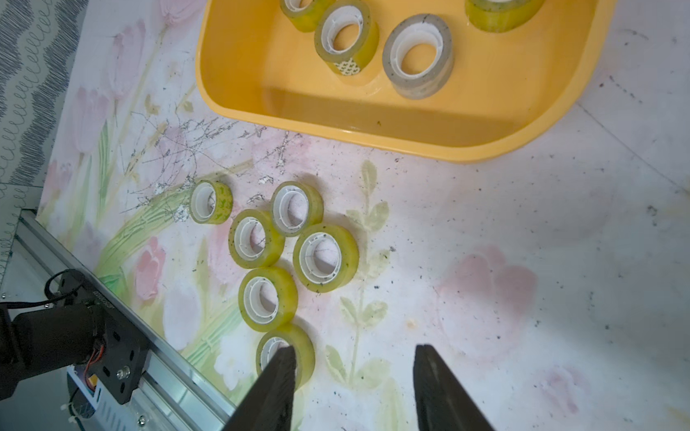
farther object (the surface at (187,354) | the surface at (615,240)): surface at (187,354)
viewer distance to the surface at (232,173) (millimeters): 278
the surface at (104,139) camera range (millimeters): 388
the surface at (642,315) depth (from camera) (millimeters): 142
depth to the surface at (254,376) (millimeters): 250
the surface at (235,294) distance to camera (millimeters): 266
